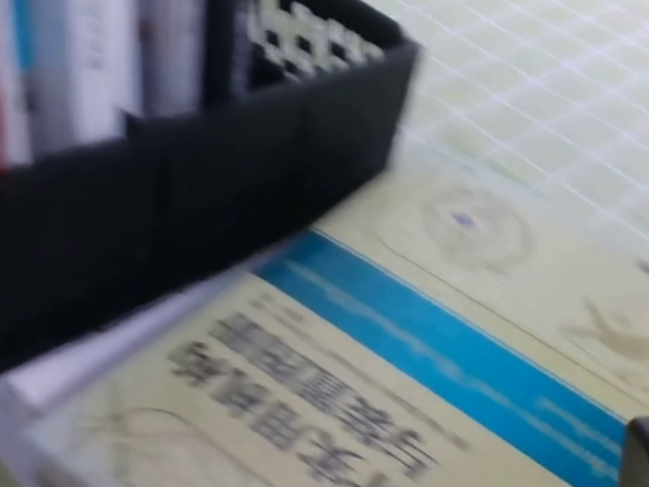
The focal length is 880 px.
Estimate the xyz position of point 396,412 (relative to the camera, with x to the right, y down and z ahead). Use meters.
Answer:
(0.026, 0.061, 0.314)

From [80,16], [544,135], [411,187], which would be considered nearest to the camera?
[80,16]

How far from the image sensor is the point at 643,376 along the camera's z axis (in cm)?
35.4

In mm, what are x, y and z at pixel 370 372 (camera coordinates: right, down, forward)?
(17, 48, 326)

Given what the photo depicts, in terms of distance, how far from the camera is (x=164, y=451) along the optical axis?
0.288m

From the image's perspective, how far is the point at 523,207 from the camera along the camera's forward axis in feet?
1.421

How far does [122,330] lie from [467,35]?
0.458 m

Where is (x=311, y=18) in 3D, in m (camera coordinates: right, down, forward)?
(-0.007, -0.123, 0.484)

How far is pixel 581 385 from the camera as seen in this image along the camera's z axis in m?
0.343

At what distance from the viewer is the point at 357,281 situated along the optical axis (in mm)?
365

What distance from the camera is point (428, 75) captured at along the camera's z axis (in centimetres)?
64.8

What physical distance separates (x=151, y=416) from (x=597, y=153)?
1.355 ft

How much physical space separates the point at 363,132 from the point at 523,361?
0.488 feet

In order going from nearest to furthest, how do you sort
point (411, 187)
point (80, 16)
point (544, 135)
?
point (80, 16) < point (411, 187) < point (544, 135)

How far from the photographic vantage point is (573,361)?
352 millimetres

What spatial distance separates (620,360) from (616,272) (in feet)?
0.192

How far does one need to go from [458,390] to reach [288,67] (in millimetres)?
249

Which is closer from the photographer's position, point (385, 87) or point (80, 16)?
point (80, 16)

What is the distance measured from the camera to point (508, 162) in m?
0.573

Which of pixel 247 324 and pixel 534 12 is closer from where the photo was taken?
pixel 247 324

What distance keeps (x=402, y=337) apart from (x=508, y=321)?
0.164ft

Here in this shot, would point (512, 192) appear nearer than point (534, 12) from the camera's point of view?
Yes

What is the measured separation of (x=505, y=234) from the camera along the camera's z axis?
411 mm
